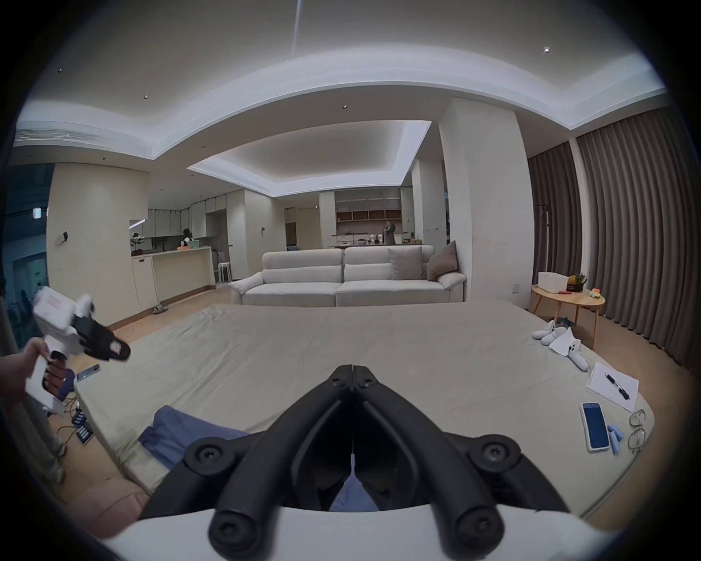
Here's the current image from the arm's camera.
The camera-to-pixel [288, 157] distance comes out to 12ft.
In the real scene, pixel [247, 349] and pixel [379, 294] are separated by 5ft, point to point.
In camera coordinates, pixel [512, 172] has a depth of 5ft.
